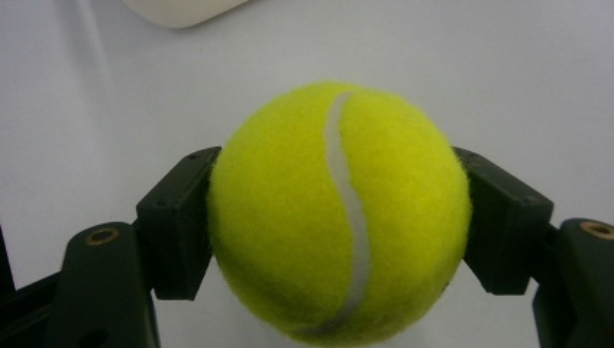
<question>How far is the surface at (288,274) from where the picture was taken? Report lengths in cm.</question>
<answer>About 6.7 centimetres.</answer>
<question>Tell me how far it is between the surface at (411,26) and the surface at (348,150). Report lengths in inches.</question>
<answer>About 5.9 inches.</answer>
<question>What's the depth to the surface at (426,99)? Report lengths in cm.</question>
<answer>About 17.7 centimetres.</answer>
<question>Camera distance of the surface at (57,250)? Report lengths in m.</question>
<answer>About 0.188 metres.</answer>
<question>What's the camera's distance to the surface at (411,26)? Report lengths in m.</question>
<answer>About 0.184 metres.</answer>
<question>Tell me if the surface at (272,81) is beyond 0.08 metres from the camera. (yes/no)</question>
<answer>Yes.</answer>
